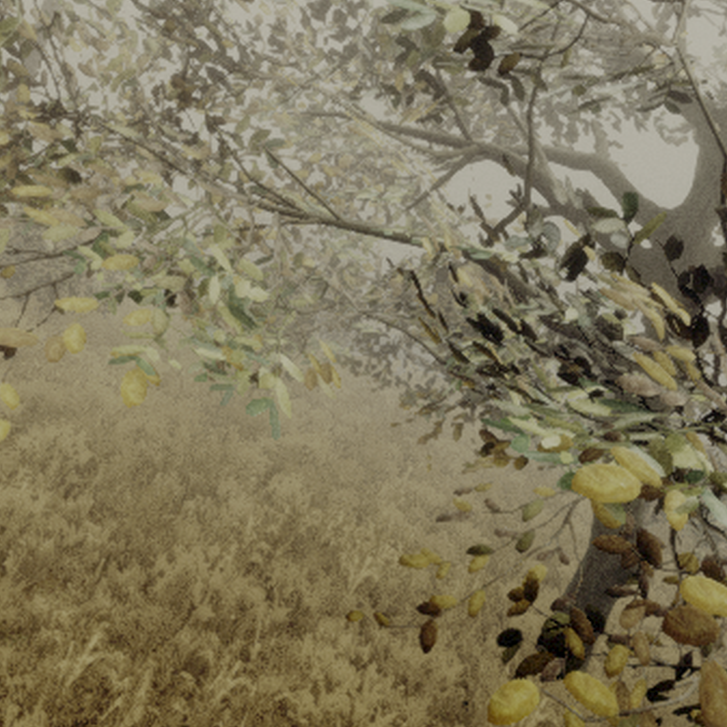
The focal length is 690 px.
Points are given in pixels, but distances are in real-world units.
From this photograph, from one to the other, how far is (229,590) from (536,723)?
249cm

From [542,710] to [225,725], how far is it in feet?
8.46

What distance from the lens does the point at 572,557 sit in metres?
9.44

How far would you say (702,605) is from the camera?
5.87 feet

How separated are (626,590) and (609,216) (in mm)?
1485

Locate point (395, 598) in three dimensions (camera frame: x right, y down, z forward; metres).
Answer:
(0.33, 2.30, 7.35)

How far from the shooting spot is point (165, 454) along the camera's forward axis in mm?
7761

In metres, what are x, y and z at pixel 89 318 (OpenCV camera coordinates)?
(-4.37, -0.79, 11.06)

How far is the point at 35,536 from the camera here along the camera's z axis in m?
5.41

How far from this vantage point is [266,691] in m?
4.47

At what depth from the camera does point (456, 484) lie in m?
12.3

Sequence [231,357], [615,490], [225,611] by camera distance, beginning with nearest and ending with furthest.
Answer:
[615,490]
[231,357]
[225,611]

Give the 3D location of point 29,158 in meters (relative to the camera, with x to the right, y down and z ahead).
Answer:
(-2.21, -1.37, 4.42)

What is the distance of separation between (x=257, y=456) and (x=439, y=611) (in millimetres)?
6055

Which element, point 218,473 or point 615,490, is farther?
point 218,473

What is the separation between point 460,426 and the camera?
6.80m

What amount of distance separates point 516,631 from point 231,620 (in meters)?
3.33

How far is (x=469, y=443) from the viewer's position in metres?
14.6

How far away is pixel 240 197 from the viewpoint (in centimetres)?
459

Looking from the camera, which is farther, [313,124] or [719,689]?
[313,124]

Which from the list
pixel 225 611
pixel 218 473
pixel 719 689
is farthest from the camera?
pixel 218 473

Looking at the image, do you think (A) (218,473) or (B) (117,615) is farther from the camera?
(A) (218,473)

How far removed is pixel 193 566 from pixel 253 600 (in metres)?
0.51
